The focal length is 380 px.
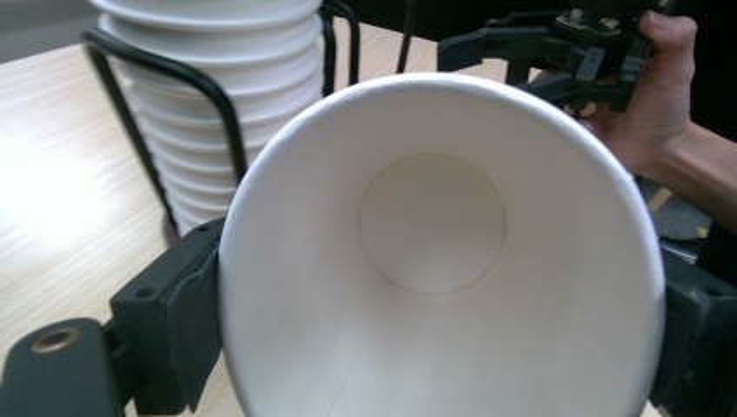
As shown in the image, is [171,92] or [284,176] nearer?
[284,176]

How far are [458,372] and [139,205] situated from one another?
0.243 m

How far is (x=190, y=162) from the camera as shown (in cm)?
16.6

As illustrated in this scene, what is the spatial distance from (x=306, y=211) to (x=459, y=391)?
0.057 meters

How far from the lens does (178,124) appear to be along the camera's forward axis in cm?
15.2

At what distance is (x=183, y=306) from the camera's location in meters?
0.065

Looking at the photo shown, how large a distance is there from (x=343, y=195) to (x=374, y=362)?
1.74 inches

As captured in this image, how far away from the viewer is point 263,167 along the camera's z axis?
2.84 inches

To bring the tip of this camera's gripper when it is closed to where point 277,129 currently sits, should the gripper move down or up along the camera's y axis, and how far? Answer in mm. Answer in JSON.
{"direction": "up", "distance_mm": 43}

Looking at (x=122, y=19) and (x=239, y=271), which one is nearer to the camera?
(x=239, y=271)

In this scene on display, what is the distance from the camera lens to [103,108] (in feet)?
1.114

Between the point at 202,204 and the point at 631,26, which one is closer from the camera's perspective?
the point at 202,204

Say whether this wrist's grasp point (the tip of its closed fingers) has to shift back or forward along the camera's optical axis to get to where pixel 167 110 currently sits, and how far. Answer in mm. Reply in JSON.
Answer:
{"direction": "forward", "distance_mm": 36}

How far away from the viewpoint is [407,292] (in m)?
0.124

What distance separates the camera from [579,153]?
65 millimetres

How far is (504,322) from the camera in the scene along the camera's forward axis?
0.316 feet

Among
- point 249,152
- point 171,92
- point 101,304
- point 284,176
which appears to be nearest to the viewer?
point 284,176

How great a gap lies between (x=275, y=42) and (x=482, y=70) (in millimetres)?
410

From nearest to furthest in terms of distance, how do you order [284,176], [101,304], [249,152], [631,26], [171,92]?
[284,176]
[171,92]
[249,152]
[101,304]
[631,26]

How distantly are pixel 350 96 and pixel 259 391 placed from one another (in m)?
0.062

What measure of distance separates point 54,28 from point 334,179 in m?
1.655

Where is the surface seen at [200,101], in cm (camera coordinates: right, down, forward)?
(-6.5, -4.1, 14.5)

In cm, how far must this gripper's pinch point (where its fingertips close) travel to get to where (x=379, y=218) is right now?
1.1

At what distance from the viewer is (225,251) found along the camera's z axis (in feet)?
0.248

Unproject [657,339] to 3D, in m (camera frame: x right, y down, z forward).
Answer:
(0.050, 0.023, 0.065)

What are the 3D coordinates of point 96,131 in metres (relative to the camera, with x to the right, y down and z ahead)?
(-0.228, -0.065, 0.313)

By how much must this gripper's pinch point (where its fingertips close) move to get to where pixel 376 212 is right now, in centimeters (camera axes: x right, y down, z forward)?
(-0.7, -0.6, 0.7)
